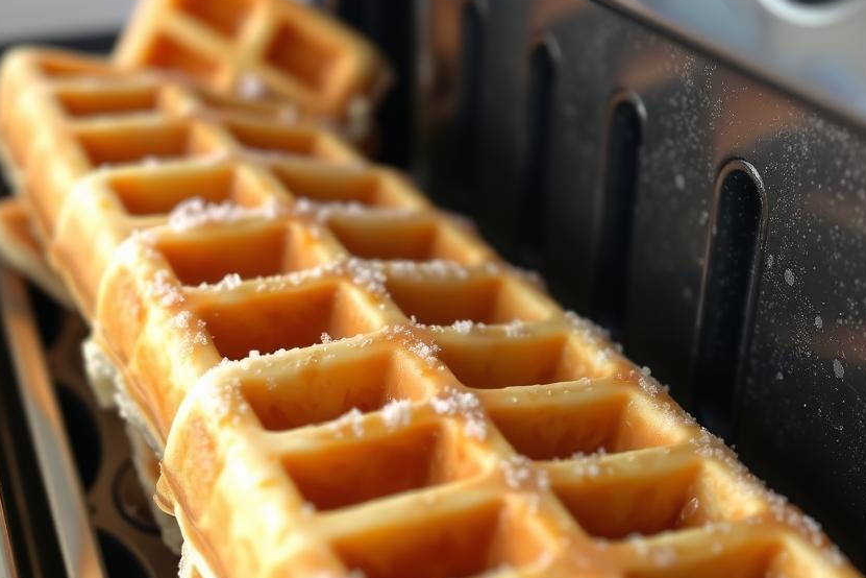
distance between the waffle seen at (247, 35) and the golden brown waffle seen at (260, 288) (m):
0.115
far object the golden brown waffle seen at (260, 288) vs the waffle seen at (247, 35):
waffle
